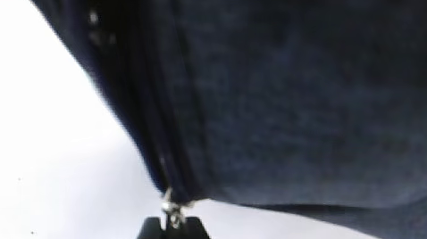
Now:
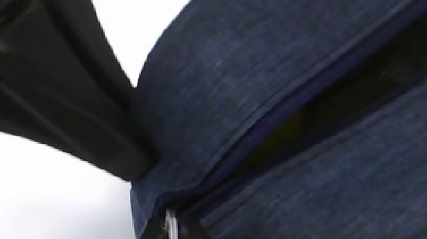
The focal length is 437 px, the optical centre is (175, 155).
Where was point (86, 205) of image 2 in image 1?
[121, 162]
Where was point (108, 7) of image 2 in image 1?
out of view
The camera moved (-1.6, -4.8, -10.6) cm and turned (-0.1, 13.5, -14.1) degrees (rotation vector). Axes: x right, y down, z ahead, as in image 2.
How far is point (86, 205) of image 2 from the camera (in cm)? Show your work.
In image 1: (121, 162)
Lens distortion: small
With the camera's turn undone = (121, 162) rotated by (0.1, -13.5, 14.1) degrees = (12, 134)
Parallax in x = 12 − 86 = -74 px
Pixels from centre = 12 − 175 = -163 px
Depth = (focal length × move right − pixels from centre × move ahead) / parallax = (437 × (-1.6) − (-163) × (-10.6)) / (-74) = (-699.2 − 1727.8) / (-74) = -2427 / (-74) = 32.8 cm
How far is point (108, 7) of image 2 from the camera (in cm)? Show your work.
In image 1: out of view, so can't triangulate
Depth ≈ 38.9 cm
